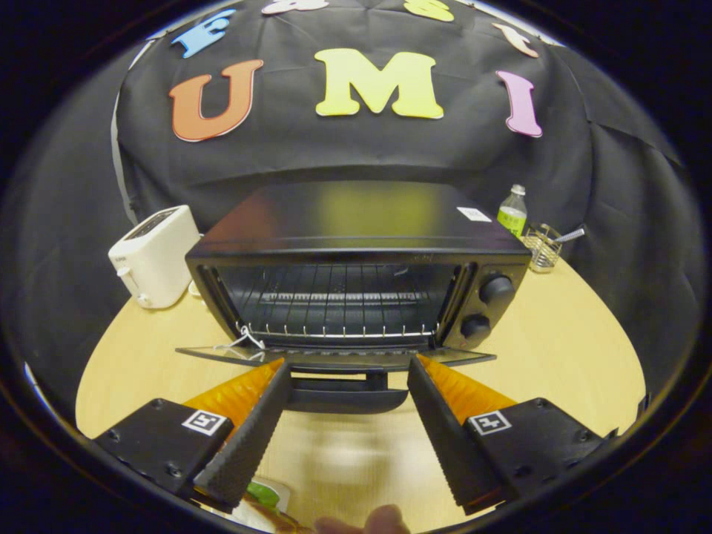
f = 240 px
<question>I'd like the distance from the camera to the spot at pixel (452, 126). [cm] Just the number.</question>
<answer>52.4</answer>
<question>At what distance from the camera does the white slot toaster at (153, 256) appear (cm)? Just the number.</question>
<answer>29.7</answer>
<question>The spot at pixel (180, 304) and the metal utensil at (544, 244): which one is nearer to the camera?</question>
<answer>spot at pixel (180, 304)</answer>
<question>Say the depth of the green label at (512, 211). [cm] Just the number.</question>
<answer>38.7</answer>
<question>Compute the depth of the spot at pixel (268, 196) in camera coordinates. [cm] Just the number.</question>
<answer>30.0</answer>
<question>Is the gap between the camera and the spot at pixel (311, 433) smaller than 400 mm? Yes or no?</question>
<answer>Yes</answer>
